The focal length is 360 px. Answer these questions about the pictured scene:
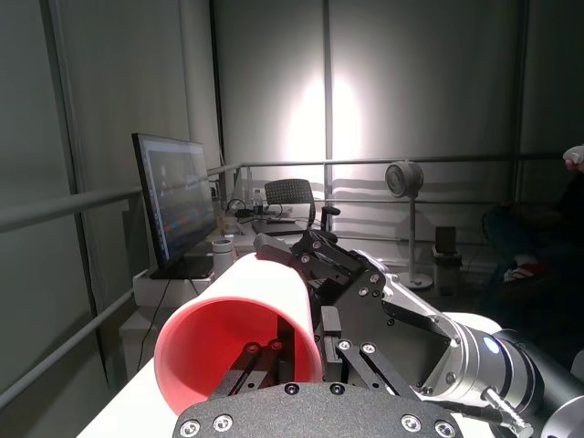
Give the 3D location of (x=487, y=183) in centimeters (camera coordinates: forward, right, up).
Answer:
(321.8, 180.0, 31.3)

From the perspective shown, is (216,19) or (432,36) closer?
(432,36)

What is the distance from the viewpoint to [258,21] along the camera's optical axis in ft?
10.882

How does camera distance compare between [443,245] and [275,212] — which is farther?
[443,245]

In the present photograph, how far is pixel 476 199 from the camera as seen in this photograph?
128.56 inches

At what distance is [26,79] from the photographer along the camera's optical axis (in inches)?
39.65

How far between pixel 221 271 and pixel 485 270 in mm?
2861

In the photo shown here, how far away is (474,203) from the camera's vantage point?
326.5 centimetres

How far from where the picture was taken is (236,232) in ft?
5.779

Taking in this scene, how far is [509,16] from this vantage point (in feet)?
9.523

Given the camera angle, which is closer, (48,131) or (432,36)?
(48,131)

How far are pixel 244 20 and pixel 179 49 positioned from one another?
52.14 inches

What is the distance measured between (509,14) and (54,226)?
3541mm

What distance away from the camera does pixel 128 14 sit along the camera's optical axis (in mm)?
1623

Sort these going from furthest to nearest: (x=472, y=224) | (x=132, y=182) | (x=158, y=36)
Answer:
(x=472, y=224), (x=158, y=36), (x=132, y=182)

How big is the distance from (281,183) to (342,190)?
0.736 m

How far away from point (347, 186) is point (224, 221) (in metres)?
1.928

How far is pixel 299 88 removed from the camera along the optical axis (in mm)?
3372

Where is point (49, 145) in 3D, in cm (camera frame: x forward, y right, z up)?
(109.4, -73.9, 22.5)

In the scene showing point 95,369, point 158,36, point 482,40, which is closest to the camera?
point 95,369

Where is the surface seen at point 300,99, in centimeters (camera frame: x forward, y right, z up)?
(339.6, 11.0, 112.7)

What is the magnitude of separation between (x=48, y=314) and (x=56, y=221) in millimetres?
287

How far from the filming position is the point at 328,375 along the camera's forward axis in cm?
13.7
